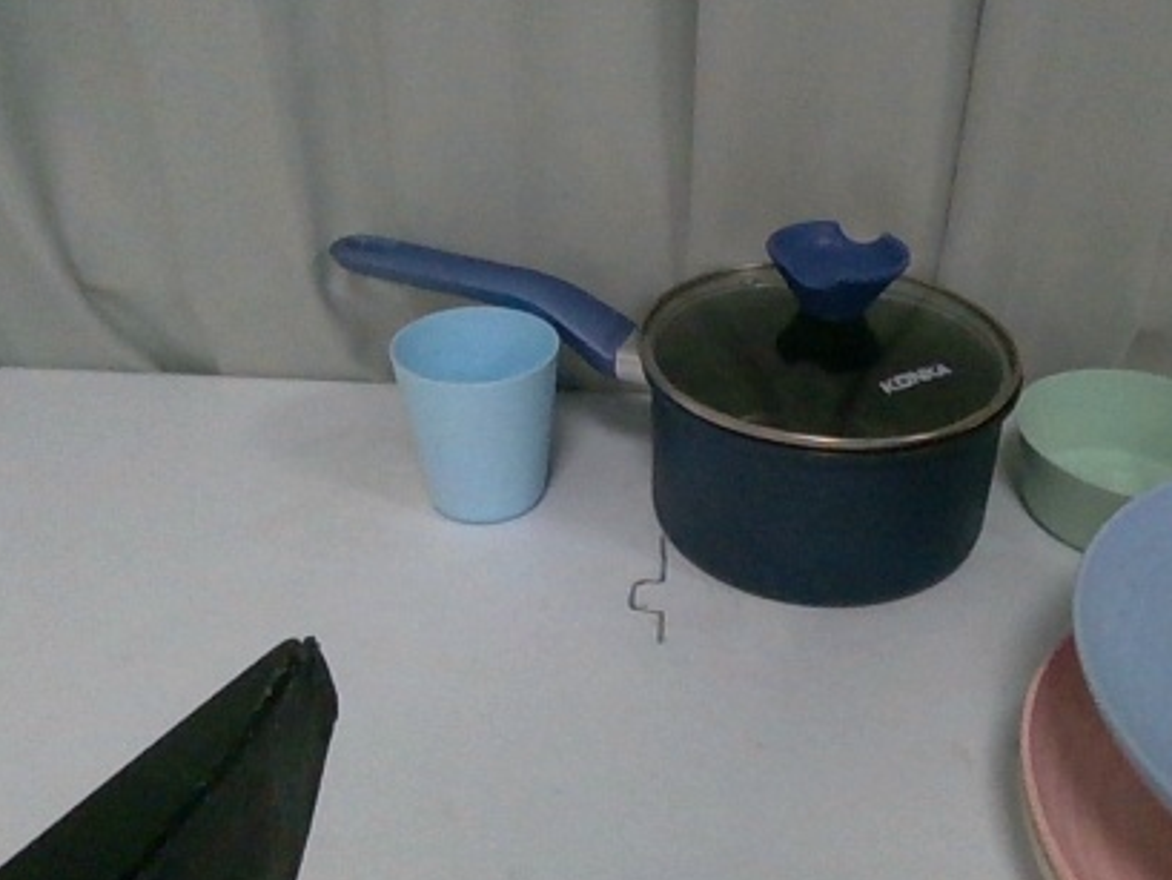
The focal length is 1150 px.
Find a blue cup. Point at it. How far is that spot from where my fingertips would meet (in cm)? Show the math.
Where the fingertips would meet: pixel (770, 650), depth ≈ 10.2 cm
Blue cup: pixel (457, 405), depth ≈ 50.5 cm
Ahead = object depth − fingertip depth = 50.5 − 10.2 = 40.3 cm
Right of the fingertips ≈ -10.3 cm
Down from the fingertips ≈ -2.3 cm
Straight-line distance = √(ahead² + right² + down²) = √(40.3² + (-10.3)² + (-2.3)²) = 41.7 cm
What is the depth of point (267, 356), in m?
0.65
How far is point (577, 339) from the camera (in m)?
0.55
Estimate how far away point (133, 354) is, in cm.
66.1
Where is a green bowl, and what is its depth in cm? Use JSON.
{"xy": [1107, 434], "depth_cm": 61.1}
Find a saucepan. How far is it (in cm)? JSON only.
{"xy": [775, 485], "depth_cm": 47.3}
